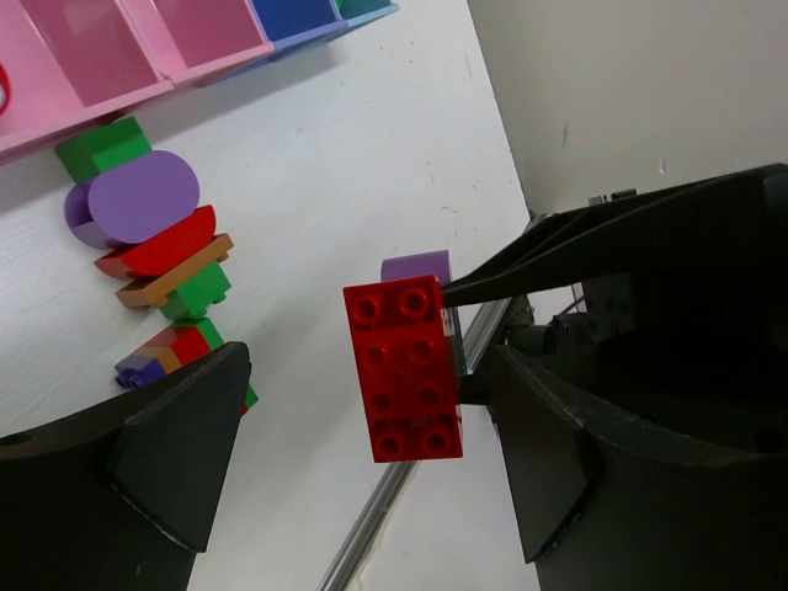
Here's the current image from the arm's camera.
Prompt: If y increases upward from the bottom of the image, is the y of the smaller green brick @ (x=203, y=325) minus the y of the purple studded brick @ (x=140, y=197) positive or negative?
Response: Negative.

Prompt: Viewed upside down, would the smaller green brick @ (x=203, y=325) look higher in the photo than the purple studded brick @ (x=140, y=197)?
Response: Yes.

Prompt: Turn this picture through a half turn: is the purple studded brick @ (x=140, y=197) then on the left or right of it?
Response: Right.

